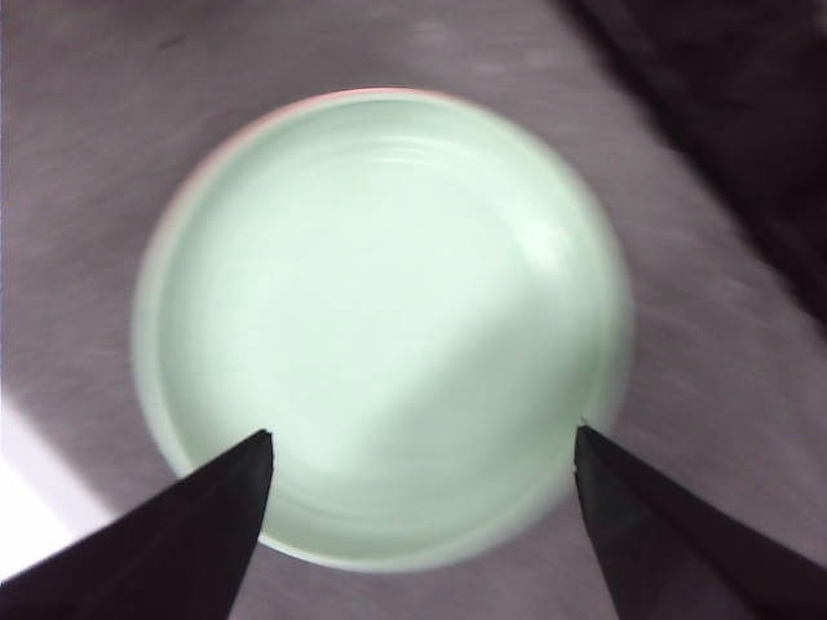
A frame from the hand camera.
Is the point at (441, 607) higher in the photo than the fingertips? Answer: no
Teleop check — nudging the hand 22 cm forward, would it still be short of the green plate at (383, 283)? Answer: no
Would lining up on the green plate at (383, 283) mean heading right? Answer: no
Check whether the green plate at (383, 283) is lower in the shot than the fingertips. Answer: no
